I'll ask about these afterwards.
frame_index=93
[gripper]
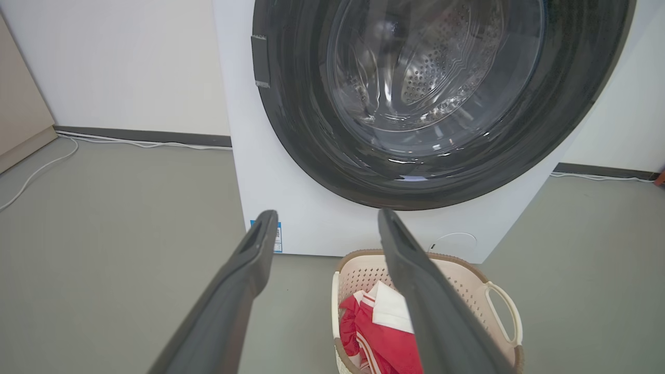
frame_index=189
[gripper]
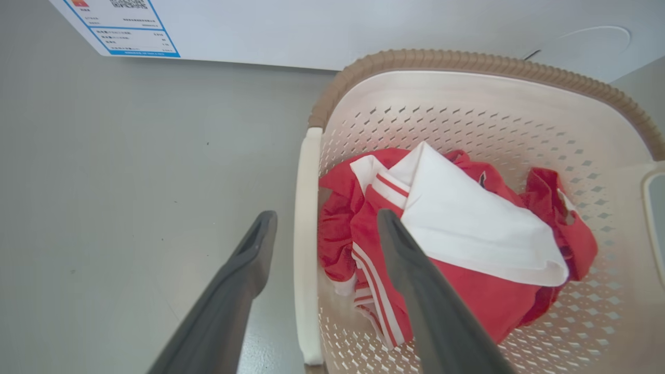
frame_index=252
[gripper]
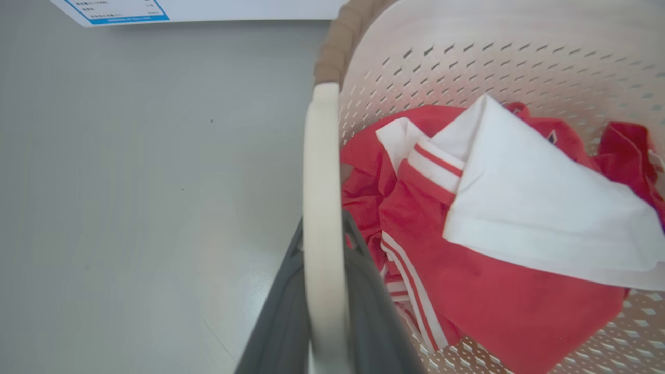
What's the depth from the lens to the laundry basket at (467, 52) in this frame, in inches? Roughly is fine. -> 6 inches
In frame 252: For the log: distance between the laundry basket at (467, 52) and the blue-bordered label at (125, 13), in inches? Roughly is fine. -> 11 inches
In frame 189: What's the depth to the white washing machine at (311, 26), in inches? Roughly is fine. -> 9 inches
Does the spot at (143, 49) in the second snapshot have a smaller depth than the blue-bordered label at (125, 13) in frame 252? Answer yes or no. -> No
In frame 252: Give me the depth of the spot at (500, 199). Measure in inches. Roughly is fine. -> 5 inches
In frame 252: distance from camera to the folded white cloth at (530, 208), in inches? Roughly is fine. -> 5 inches
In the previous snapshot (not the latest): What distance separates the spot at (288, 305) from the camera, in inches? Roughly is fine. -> 10 inches
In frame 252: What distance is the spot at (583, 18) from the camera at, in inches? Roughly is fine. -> 5 inches
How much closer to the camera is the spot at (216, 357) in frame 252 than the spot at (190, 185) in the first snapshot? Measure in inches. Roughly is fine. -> 27 inches
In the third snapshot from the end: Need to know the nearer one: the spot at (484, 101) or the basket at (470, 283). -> The spot at (484, 101)
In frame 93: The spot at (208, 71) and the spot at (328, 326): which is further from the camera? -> The spot at (208, 71)
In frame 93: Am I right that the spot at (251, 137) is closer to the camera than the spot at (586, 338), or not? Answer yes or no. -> Yes
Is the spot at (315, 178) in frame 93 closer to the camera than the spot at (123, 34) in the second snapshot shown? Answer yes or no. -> No
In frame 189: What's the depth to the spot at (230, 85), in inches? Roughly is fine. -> 12 inches
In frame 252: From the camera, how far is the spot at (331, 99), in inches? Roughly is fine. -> 3 inches
